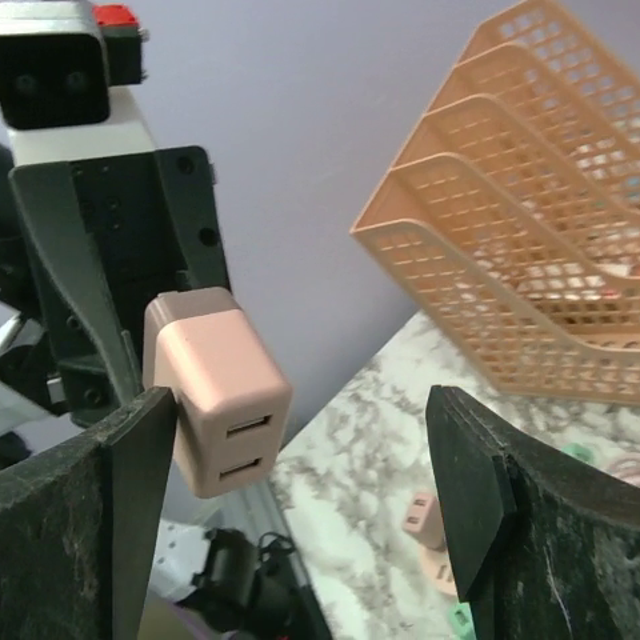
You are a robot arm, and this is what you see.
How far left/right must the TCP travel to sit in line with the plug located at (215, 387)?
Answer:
2.1 cm left.
